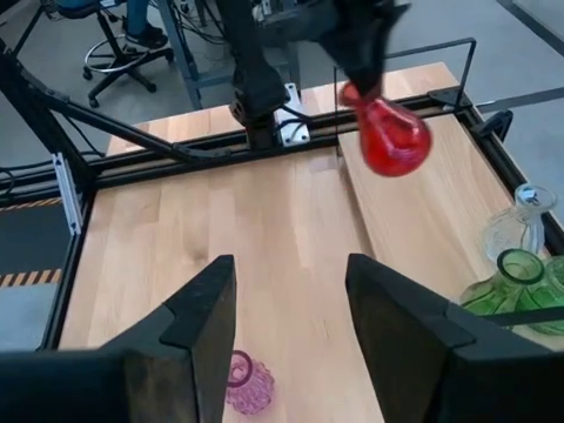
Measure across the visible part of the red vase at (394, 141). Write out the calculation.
Real span: about 8.6 cm
Opposite edges: (374, 92), (408, 173)
Apparent span = sqrt((408 - 374)^2 + (173 - 92)^2) = 88 px
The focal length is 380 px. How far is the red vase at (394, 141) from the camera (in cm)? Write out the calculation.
Distance from the camera = focal length * real span / apparent span = 380 * 8.6 / 88 = 37.1 cm
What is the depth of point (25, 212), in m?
1.987
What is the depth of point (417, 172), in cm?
58.5
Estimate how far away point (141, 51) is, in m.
2.648
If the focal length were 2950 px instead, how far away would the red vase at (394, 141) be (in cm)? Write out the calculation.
Distance from the camera = focal length * real span / apparent span = 2950 * 8.6 / 88 = 288.3 cm
